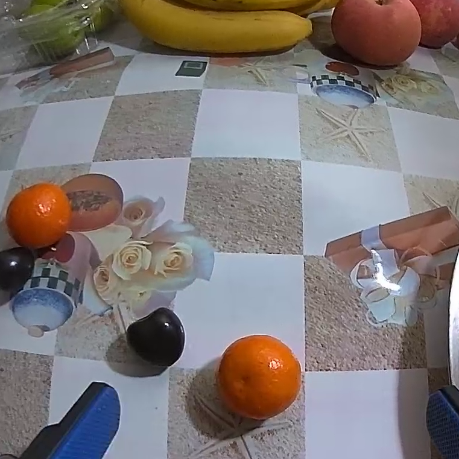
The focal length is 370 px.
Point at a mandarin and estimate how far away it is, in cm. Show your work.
Pixel: (259, 376)
Endpoints: (234, 341), (281, 412)
Size in pixels = √((281 − 234)² + (412 − 341)²) = 85 px
Real size ≈ 3.6 cm
Distance = focal length × real size / size in pixels = 370 × 3.6 / 85 = 15.7 cm
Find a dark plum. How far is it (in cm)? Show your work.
Pixel: (157, 336)
Endpoints: (144, 317), (173, 364)
Size in pixels = √((173 − 144)² + (364 − 317)²) = 55 px
Real size ≈ 2.5 cm
Distance = focal length × real size / size in pixels = 370 × 2.5 / 55 = 16.8 cm
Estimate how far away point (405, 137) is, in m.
0.23
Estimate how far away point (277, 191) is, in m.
0.21
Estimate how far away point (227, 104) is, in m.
0.23
